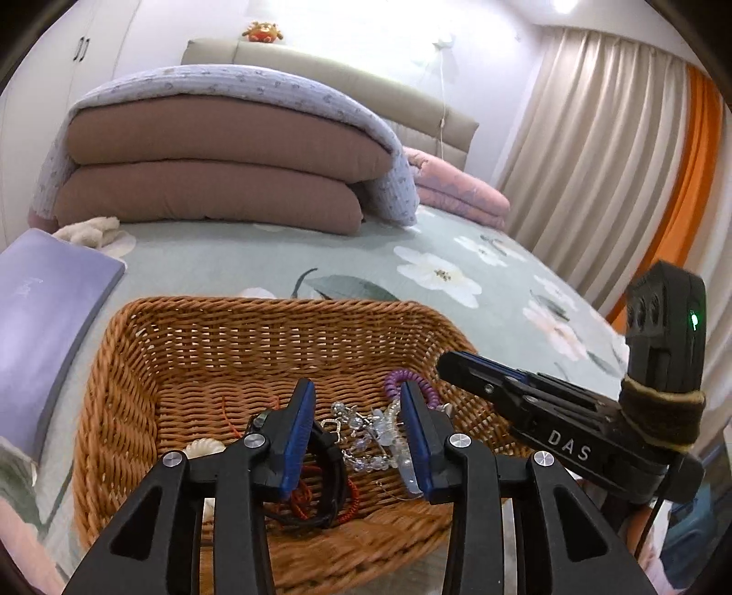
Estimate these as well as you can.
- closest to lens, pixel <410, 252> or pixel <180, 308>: pixel <180, 308>
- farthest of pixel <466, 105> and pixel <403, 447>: pixel <466, 105>
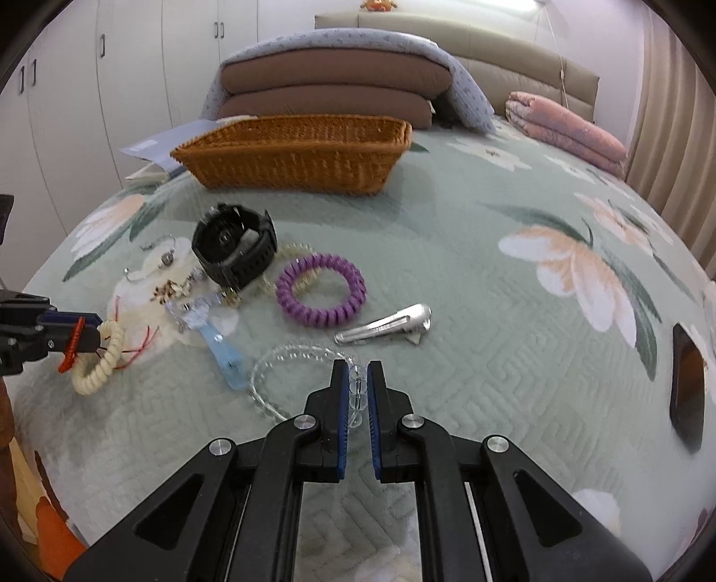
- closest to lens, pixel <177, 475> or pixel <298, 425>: pixel <177, 475>
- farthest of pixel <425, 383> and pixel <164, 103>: pixel <164, 103>
